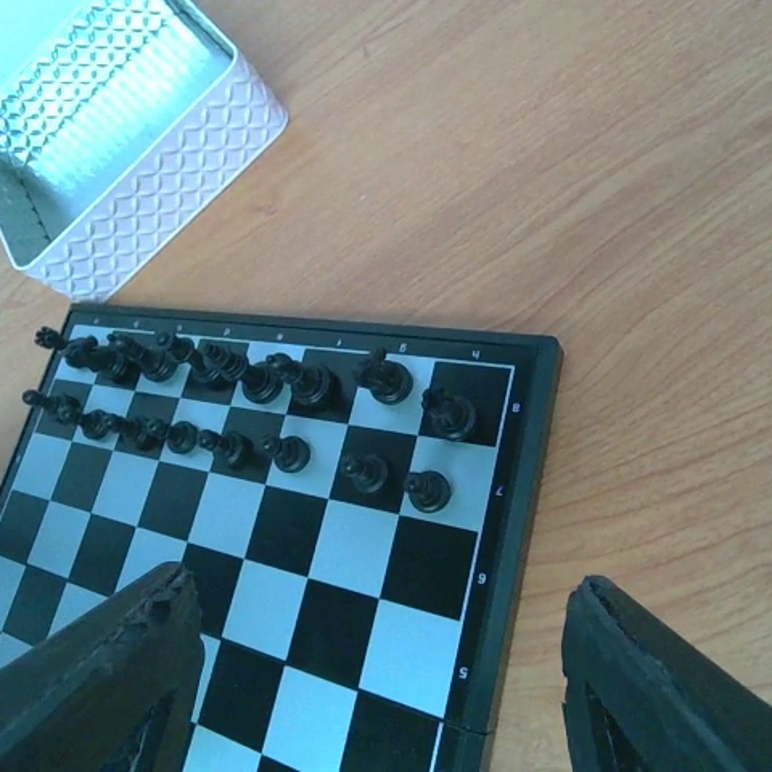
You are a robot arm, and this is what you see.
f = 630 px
The black chessmen at x=388, y=378 closer than 9.7 centimeters to the fingertips?
Nope
How far should the end effector advance along its axis to be level with the board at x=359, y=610? Reply in plain English.
Approx. 9.8 centimeters.
sideways offset the board vs gripper
Reply in plain English.
Best guess: 1.0 centimeters to the left.
vertical offset of the board from the tool axis in the gripper's frame? Reply in plain English.
Roughly 11.0 centimeters down.
